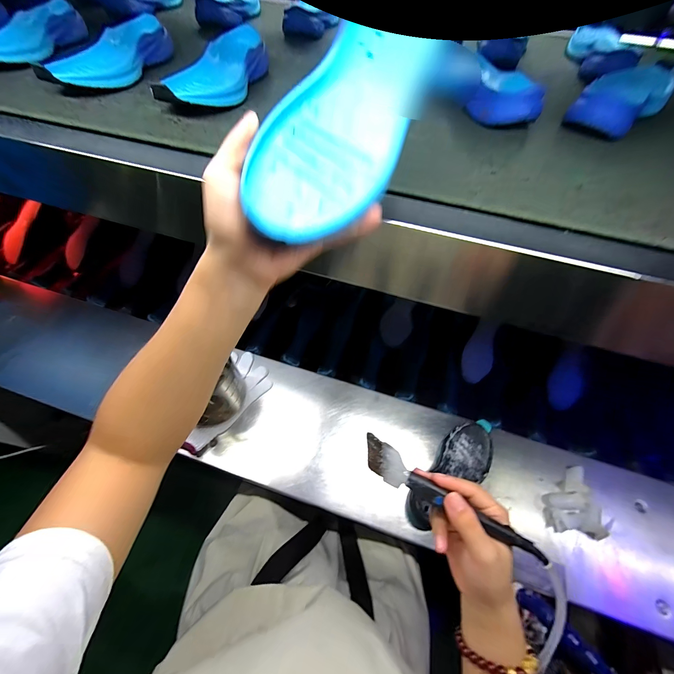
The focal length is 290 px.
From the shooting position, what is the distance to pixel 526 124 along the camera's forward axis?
403 millimetres

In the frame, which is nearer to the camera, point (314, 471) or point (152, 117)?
point (152, 117)

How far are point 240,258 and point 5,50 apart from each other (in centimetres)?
67.2

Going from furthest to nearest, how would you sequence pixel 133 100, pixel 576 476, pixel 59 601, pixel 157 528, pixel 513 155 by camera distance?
pixel 576 476
pixel 157 528
pixel 133 100
pixel 513 155
pixel 59 601

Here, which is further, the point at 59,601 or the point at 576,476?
the point at 576,476

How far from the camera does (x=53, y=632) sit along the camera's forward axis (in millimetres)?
151

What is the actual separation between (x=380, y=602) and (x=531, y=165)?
1.942 ft

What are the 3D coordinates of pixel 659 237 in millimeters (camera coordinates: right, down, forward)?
(303, -93, 273)

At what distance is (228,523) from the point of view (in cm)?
53.9

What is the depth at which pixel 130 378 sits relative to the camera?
0.22 meters

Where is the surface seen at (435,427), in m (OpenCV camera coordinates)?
(0.200, 0.184, 0.588)

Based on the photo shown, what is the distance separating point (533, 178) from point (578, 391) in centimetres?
57.9

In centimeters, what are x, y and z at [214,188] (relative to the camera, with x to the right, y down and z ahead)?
(-8.0, -9.7, 19.0)

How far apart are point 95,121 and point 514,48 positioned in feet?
2.19

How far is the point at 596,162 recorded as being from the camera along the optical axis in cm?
34.7

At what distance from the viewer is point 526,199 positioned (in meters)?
0.30

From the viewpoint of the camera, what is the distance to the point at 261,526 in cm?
49.6

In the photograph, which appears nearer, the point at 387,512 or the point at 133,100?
the point at 133,100

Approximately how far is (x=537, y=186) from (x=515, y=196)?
3.6 centimetres

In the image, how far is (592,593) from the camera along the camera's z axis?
460 mm

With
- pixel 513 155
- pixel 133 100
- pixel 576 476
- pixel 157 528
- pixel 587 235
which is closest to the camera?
pixel 587 235

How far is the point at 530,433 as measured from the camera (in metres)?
0.63

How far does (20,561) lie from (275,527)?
1.321 feet
